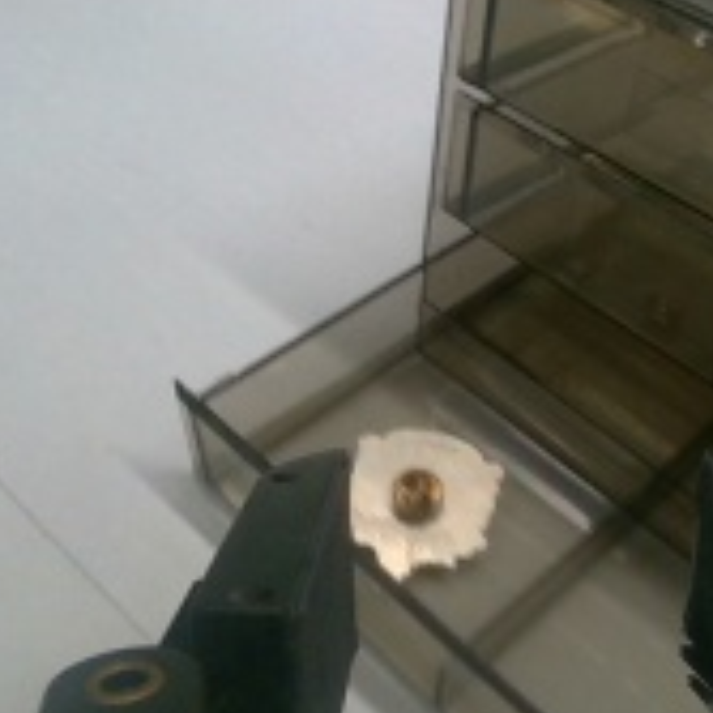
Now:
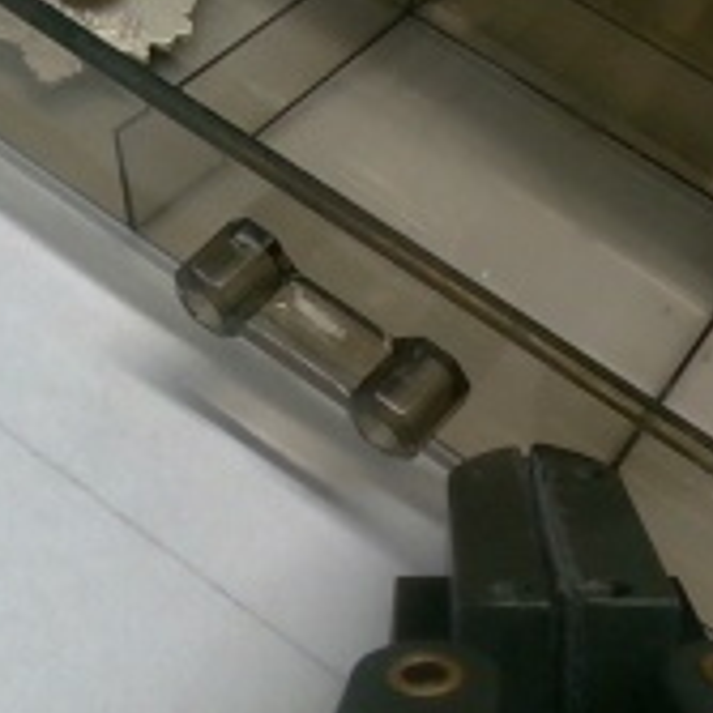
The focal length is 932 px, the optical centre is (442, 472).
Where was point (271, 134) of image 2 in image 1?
[534, 622]
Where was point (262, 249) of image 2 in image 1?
out of view
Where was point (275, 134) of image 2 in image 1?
[537, 623]
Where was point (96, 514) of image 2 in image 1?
out of view
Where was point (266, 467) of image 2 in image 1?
out of view
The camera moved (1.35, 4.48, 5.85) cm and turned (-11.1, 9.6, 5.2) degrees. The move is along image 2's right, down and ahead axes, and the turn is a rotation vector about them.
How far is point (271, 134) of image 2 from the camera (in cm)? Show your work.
Same point in image 1: (534, 622)
Lens distortion: small
Corrected for the turn = (534, 622) rotated by (11.1, -9.6, -5.2) degrees = (382, 438)
Shift in y = 438 - 134 = 304 px
Pixels from centre = 438 - 472 = -34 px
Depth = (focal length * move down - pixels from centre * move ahead) / shift = (932 * 4.48 - (-34) * 5.85) / 304 = (4175.36 - (-198.9)) / 304 = 4374.26 / 304 = 14.4 cm
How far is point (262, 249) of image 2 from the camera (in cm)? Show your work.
Same point in image 1: out of view, so can't triangulate
Depth ≈ 9.2 cm
